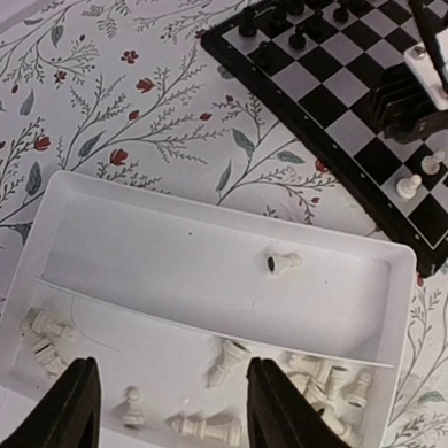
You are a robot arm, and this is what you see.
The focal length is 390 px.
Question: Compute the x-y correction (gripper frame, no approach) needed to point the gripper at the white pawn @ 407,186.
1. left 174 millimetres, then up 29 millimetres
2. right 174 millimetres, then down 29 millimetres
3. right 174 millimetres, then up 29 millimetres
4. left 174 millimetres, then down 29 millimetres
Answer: 2. right 174 millimetres, then down 29 millimetres

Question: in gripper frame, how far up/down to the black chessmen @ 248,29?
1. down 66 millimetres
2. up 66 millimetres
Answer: 2. up 66 millimetres

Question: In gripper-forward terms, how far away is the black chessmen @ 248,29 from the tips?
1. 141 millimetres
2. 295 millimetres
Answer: 2. 295 millimetres

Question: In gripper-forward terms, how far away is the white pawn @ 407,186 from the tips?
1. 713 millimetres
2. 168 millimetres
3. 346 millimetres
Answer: 2. 168 millimetres

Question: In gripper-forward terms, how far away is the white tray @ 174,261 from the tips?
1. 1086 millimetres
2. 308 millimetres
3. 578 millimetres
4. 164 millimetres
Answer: 4. 164 millimetres

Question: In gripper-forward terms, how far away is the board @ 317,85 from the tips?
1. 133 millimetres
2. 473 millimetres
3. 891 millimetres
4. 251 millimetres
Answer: 4. 251 millimetres

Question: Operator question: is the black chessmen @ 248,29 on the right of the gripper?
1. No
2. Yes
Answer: 2. Yes

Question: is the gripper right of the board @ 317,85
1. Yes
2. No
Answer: 2. No

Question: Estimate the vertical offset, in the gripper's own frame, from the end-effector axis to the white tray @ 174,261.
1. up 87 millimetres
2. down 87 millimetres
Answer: 2. down 87 millimetres

